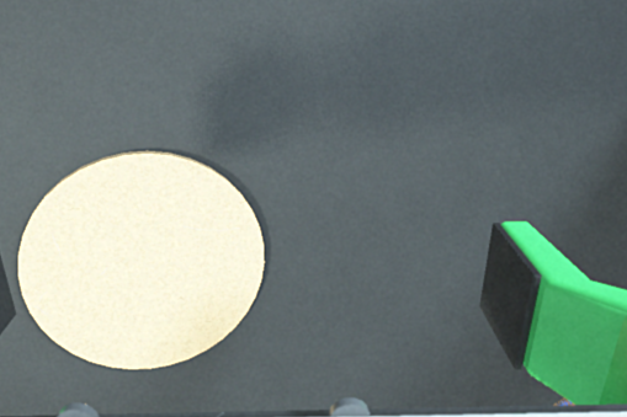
If you want to line up with the coaster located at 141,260, is it a left or a right move?
left

To line the hand up with point 338,121, how far left or right, and how far up or down? I need it in centimeters. Just the number. Use signs: + is right and down.
[2.9, -0.7]

How far is the coaster beyond where the jaws currently end, along the gripper axis? I need it in centimeters. Just the number.
7.1

Tell me the along-axis distance from the gripper's tips to point 176,327. I need it in centimeters. Just the number.
7.2

Along the hand's up/down axis, how far is point 176,327 from the gripper's pointing line? I need it in centimeters. Just the number. Count down as positive.
7.0

Straight-line distance, gripper fingertips to point 568,225? I need it in centimeters. Just the number.
20.0

Range to point 338,121? I need it in centimeters. Just the number.
21.0

